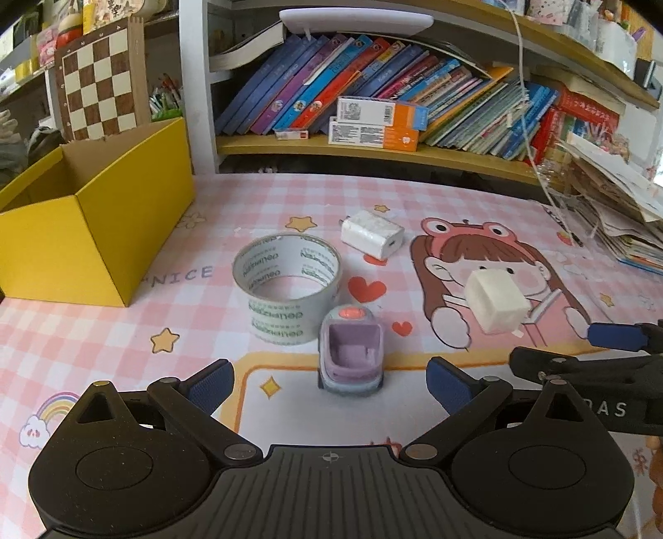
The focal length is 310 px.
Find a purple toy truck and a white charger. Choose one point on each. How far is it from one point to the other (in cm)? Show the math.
Purple toy truck: at (350, 356), depth ≈ 18.9 cm
White charger: at (373, 234), depth ≈ 29.4 cm
Gap in the image plane ≈ 9.8 cm
Depth gap = 29.4 − 18.9 = 10.5 cm
Straight-line distance = √(gap in the image plane² + depth gap²) = √(9.8² + 10.5²) = 14.4 cm
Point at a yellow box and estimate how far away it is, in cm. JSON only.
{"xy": [89, 231], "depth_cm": 18.0}
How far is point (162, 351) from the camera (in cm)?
21.0
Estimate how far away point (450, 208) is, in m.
0.406
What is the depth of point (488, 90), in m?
0.429
